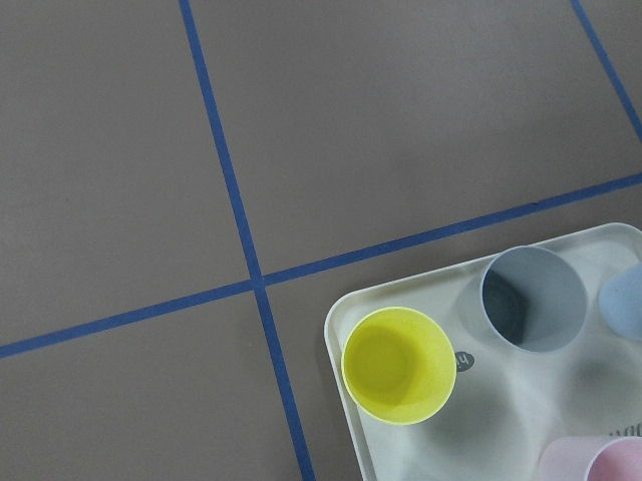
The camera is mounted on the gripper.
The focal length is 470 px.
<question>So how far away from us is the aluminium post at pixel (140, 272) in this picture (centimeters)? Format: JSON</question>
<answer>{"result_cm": null}</answer>
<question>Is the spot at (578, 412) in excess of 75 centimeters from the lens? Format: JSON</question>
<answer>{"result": false}</answer>
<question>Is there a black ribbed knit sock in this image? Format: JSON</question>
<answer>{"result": false}</answer>
